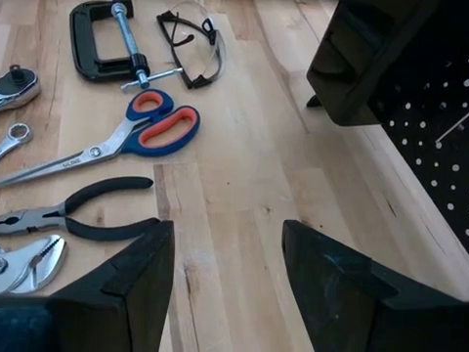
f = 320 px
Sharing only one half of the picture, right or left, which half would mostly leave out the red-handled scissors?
Right.

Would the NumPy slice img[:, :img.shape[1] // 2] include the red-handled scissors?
Yes.

